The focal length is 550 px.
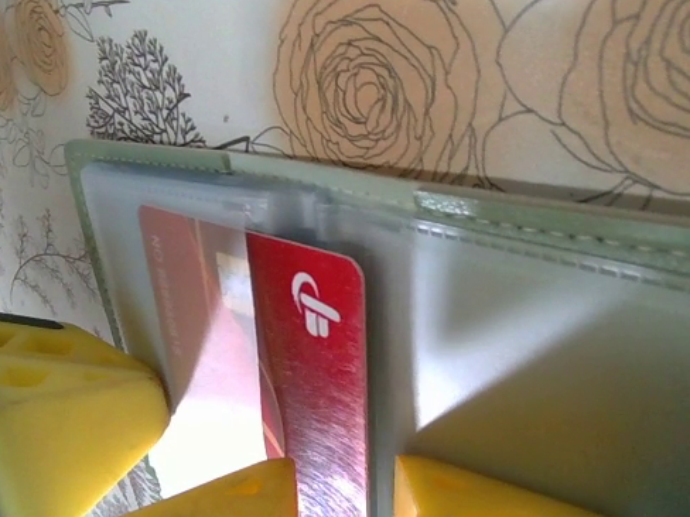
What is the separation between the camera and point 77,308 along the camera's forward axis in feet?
0.60

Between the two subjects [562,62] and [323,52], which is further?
[323,52]

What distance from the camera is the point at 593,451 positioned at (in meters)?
0.07

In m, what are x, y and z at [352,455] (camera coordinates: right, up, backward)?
(0.001, -0.034, -0.096)

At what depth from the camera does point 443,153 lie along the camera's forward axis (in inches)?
2.94

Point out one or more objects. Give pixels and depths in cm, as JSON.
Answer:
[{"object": "grey-green card holder", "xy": [618, 225], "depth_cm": 6.1}, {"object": "red credit card", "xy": [321, 387], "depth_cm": 9.4}]

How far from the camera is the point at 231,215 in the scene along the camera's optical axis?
3.64 inches

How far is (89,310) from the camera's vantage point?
6.97 inches

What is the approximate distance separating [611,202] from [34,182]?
0.17m

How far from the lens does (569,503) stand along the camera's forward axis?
0.08 metres

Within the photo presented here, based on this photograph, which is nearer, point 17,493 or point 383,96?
point 383,96

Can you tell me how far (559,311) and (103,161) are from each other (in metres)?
0.11

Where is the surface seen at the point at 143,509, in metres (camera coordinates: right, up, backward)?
(-0.027, -0.033, -0.071)

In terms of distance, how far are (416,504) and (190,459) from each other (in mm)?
81

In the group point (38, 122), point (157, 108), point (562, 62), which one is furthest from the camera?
point (38, 122)

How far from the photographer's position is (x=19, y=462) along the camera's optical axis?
0.10 metres

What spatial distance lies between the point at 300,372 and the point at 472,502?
3.6cm

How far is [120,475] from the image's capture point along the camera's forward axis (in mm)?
118
